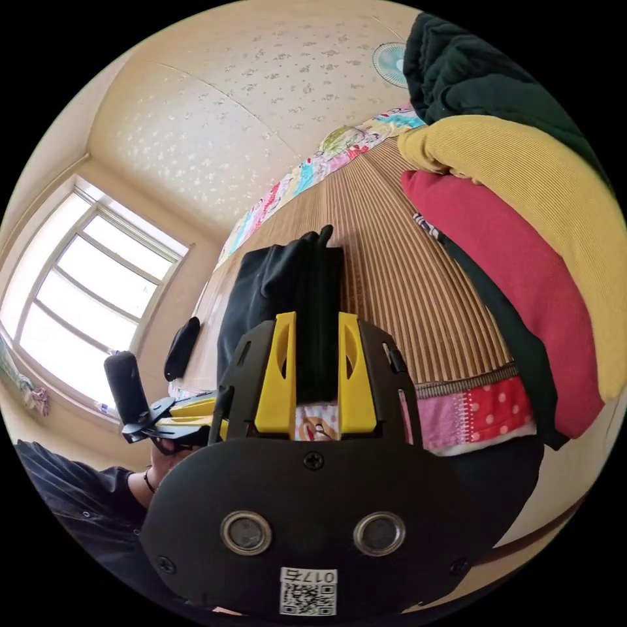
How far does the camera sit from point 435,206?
0.16m

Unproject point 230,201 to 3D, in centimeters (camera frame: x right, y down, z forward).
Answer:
(-79.1, -113.4, 143.6)

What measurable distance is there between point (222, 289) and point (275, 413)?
0.87 m

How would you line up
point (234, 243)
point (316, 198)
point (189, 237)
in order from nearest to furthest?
point (316, 198) → point (234, 243) → point (189, 237)

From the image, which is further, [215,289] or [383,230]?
[215,289]

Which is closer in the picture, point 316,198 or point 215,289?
point 316,198

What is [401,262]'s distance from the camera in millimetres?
234

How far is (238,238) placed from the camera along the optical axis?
1.18m

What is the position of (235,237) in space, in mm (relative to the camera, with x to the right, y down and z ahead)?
(-612, -648, 1277)

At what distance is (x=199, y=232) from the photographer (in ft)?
5.46

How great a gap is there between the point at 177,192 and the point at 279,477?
226.0 cm

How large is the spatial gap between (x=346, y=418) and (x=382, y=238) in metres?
0.30

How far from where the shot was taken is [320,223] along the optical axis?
0.45 m

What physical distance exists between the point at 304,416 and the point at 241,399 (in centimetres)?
19.6

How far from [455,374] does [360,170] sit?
0.63m

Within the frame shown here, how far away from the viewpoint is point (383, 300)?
0.23 meters

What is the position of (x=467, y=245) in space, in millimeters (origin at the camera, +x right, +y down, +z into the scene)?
(152, -74, 135)

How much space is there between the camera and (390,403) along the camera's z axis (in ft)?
0.21

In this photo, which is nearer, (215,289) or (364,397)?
(364,397)

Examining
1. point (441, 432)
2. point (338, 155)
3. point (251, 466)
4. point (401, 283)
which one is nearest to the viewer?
point (251, 466)

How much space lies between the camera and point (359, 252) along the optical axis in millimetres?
300

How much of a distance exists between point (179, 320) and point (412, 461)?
178.0 centimetres

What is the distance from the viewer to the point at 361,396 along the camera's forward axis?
0.07 m
